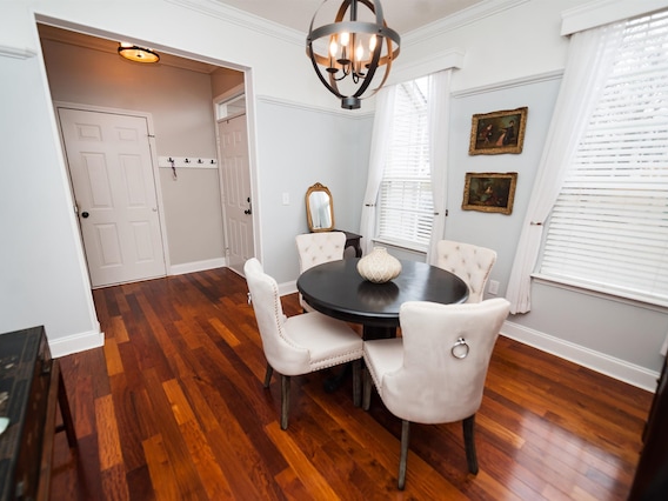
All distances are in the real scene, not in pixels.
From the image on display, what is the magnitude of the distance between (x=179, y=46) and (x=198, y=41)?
0.18 m

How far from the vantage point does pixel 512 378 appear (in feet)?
6.91

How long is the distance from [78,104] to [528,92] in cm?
452

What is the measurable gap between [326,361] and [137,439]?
109cm

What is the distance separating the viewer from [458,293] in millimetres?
1684

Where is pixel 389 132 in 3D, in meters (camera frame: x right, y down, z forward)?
(0.63, -1.33, 3.35)

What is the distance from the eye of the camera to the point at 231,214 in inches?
171

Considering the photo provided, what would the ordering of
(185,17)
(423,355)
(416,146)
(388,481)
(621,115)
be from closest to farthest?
(423,355)
(388,481)
(621,115)
(185,17)
(416,146)

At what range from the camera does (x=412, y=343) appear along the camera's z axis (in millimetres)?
1165

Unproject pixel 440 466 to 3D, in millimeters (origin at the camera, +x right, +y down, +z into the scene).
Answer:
(520, 1055, 1449)

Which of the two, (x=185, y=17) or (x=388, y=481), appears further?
(x=185, y=17)

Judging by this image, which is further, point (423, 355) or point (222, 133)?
point (222, 133)

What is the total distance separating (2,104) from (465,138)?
343 cm

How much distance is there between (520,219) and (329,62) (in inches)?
77.0

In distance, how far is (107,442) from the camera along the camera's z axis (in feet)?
5.11

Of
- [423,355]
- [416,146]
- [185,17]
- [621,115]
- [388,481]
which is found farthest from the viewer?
[416,146]

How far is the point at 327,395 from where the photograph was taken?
193 cm

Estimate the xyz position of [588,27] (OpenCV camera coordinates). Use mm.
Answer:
(1670, -1462, 1951)

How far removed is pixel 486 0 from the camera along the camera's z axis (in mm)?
2431

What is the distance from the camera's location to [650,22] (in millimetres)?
1802

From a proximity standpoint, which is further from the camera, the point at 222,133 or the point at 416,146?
the point at 222,133

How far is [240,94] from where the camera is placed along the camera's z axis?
140 inches

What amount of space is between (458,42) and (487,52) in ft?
1.12
